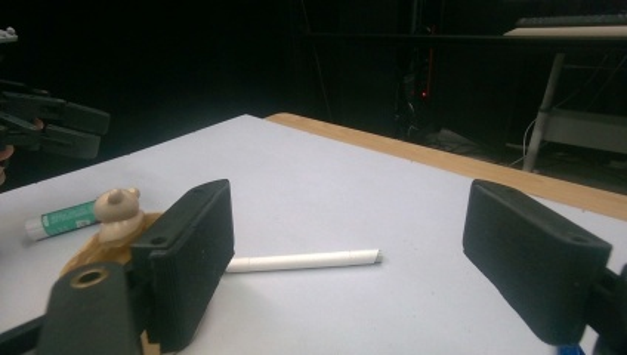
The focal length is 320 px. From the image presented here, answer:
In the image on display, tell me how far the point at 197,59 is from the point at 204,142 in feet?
2.467

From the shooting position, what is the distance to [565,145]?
1.802 meters

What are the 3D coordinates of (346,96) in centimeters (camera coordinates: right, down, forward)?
(15.9, -38.5, 153.9)

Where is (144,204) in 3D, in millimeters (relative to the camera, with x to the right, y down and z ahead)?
(-211, 34, 400)

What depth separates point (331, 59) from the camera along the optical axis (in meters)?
1.508

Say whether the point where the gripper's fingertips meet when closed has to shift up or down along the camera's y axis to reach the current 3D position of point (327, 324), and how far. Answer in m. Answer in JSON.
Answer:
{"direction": "down", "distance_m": 0.101}

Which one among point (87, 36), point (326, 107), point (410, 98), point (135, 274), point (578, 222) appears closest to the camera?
point (135, 274)

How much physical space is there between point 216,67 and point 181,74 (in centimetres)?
15.4

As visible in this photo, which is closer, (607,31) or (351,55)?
(607,31)

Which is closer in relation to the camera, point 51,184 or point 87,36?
point 51,184

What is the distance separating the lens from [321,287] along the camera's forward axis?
0.266 meters

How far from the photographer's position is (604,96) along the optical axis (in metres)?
1.570

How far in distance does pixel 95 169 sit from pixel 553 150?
218.6 centimetres

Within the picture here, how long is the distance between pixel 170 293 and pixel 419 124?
7.476 ft

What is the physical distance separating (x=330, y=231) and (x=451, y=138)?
6.515 ft

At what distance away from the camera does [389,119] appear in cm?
168.3

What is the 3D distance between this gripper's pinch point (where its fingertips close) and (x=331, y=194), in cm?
28.3

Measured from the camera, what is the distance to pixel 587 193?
0.390m

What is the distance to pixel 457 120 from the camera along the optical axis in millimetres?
2013

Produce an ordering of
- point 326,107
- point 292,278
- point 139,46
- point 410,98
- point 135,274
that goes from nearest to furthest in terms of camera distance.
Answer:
point 135,274 < point 292,278 < point 139,46 < point 326,107 < point 410,98

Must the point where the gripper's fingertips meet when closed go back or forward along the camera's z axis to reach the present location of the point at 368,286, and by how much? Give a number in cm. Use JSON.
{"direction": "forward", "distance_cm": 15.2}

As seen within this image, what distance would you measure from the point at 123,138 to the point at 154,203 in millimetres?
797

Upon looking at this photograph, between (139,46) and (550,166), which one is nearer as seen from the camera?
(139,46)

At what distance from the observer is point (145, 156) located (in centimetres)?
54.0

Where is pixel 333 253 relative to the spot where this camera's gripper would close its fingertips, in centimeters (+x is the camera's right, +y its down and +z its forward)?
(0.9, 6.1, 17.4)

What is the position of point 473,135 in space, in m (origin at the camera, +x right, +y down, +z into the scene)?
(0.963, -0.253, 1.922)

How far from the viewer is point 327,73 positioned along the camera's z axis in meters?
1.568
